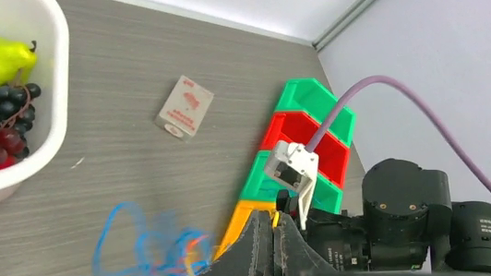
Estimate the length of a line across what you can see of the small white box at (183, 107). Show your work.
True size ≈ 6.8 cm
Edges: (167, 98), (202, 119)
Size in pixels = √((202 − 167)² + (119 − 98)²) = 41 px
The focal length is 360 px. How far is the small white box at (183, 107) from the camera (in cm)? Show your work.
Depth = focal length × true size / size in pixels = 360 × 6.8 / 41 = 59.7 cm
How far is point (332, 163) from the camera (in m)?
0.801
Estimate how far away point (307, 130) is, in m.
0.778
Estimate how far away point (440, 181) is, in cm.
29.3
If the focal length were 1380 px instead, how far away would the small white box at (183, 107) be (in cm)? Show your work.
Depth = focal length × true size / size in pixels = 1380 × 6.8 / 41 = 228.9 cm
